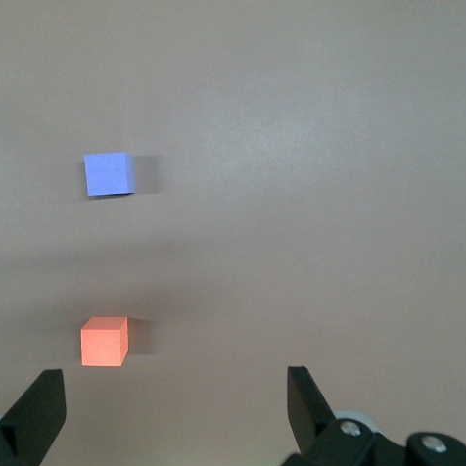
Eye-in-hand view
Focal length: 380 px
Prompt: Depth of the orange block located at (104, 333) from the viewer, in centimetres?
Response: 59.1 centimetres, roughly.

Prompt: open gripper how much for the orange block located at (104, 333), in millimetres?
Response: 71 millimetres or so.

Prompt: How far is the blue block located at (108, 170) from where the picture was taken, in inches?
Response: 21.7 inches, roughly.

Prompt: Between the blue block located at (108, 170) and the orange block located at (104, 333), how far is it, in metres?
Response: About 0.251 metres apart.

